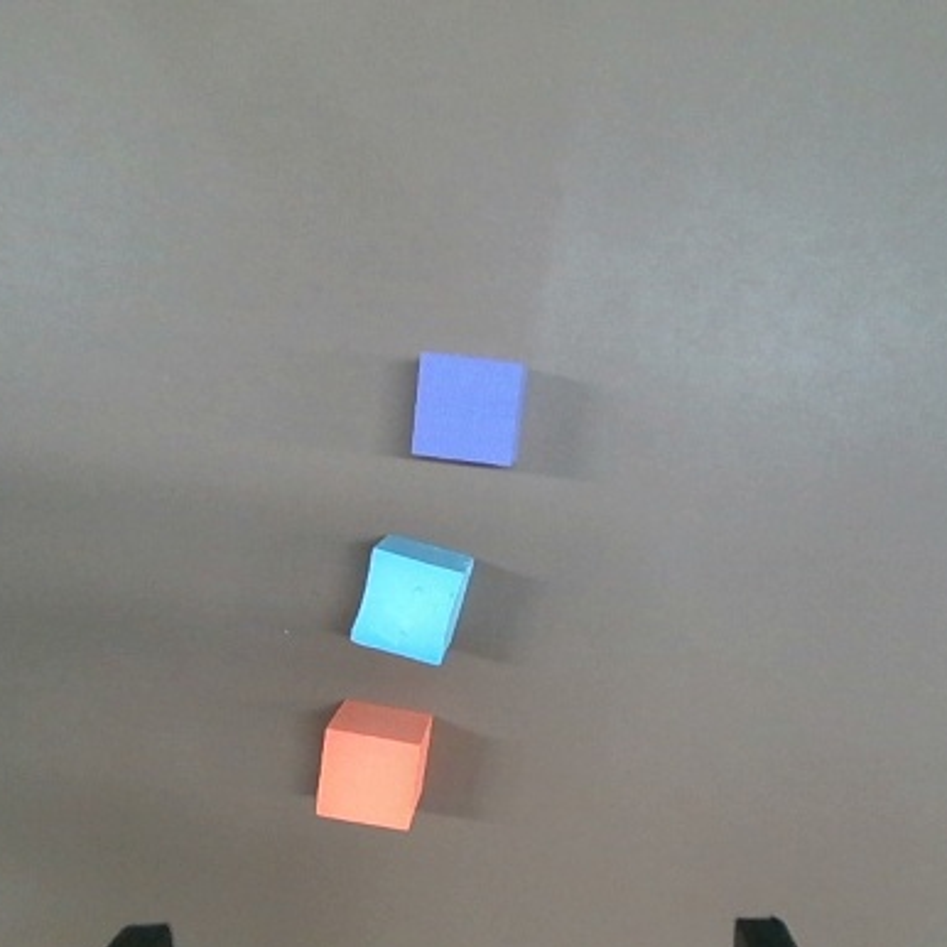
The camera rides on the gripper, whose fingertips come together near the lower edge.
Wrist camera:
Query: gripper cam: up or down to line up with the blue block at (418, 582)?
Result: In my own camera frame, to point at the blue block at (418, 582) I have to go up.
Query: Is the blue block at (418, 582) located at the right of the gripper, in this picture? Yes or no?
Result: no
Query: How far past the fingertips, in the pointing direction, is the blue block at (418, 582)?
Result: Depth-wise, along the approach, the blue block at (418, 582) lies in front of the fingers by 42.8 cm.
